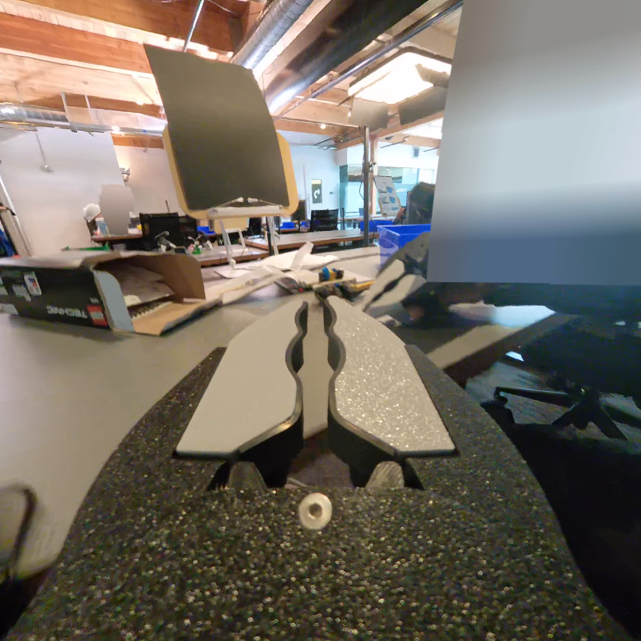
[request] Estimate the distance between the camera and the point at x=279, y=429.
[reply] 68 millimeters
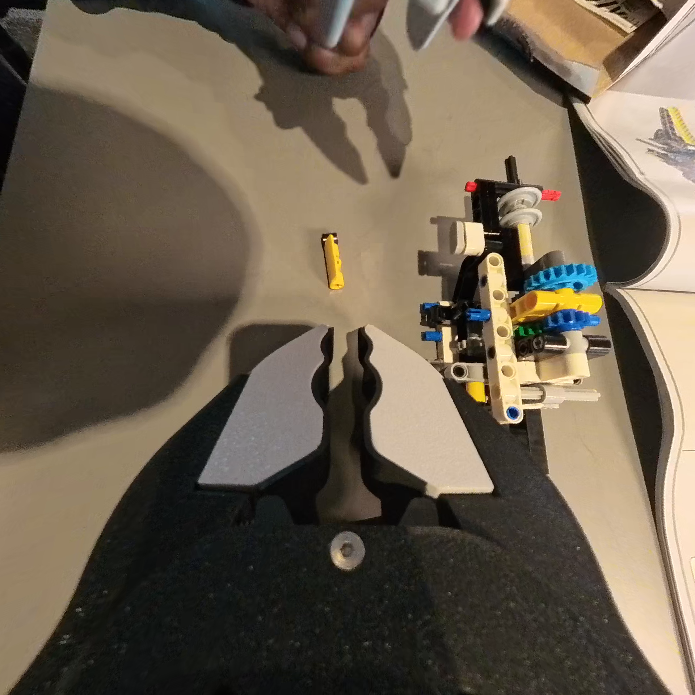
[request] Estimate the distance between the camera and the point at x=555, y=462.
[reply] 145 millimeters
